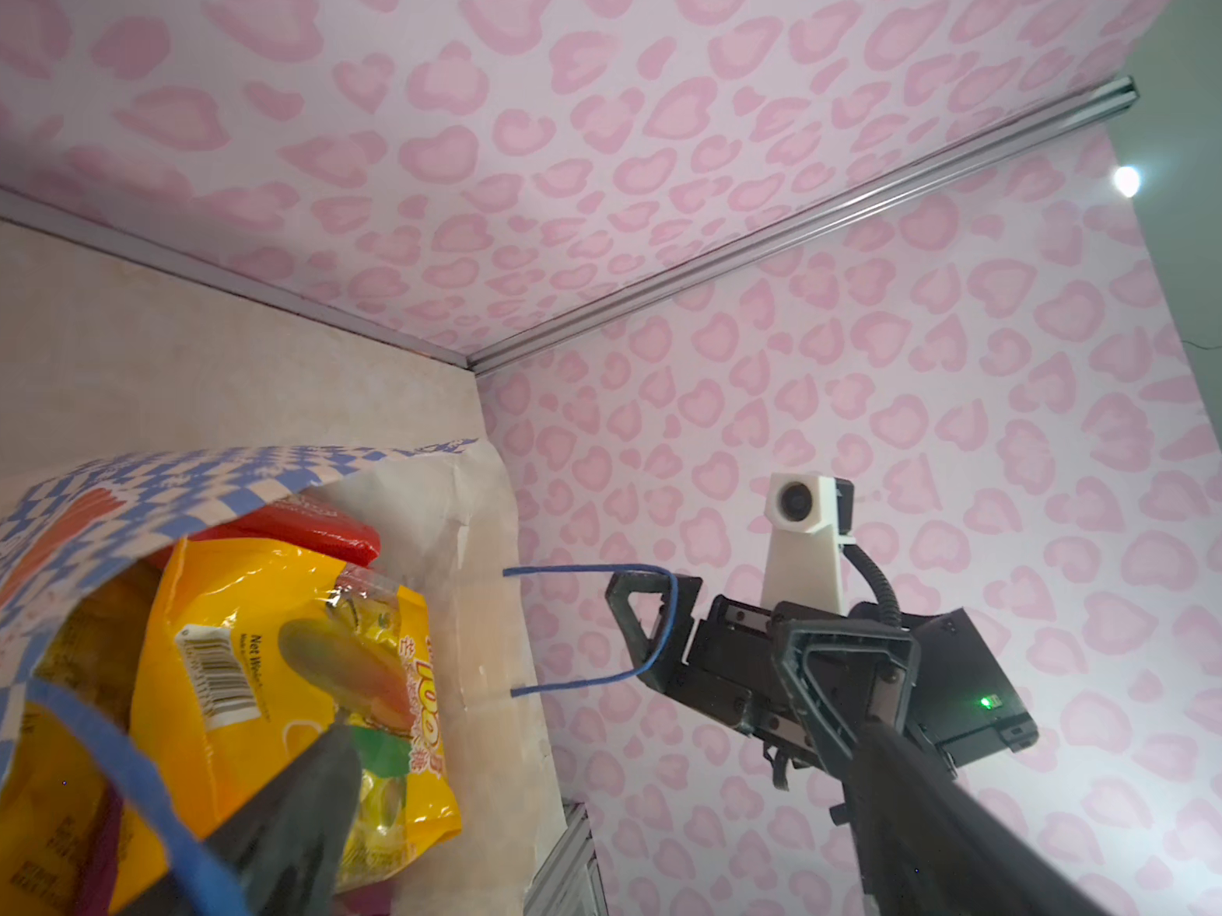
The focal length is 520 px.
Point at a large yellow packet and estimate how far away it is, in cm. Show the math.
Location: (288, 642)
Edges: (140, 658), (443, 759)
Apparent size = sqrt((443 - 140)^2 + (759 - 658)^2) = 319 px
Real size ≈ 15.5 cm
Depth = focal length * real size / apparent size = 520 * 15.5 / 319 = 25.3 cm
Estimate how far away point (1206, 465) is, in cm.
62.1
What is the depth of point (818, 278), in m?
0.76
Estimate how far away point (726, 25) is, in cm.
43.2
